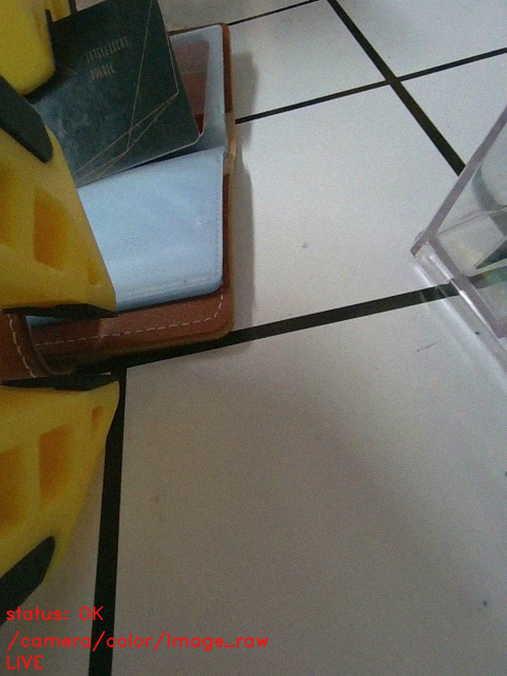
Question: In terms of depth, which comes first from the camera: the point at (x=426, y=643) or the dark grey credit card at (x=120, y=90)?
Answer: the point at (x=426, y=643)

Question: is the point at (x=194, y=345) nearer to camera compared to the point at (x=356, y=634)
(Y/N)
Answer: N

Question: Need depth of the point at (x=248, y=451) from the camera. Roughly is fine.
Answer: 8 cm

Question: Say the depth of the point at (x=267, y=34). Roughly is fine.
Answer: 20 cm

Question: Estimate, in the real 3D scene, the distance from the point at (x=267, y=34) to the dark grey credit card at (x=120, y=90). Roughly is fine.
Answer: 10 cm

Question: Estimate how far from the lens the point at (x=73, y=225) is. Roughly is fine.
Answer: 7 cm

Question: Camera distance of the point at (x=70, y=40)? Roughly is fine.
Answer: 14 cm

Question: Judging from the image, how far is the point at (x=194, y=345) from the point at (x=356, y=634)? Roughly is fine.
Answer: 6 cm

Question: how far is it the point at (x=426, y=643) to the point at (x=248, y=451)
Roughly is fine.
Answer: 4 cm

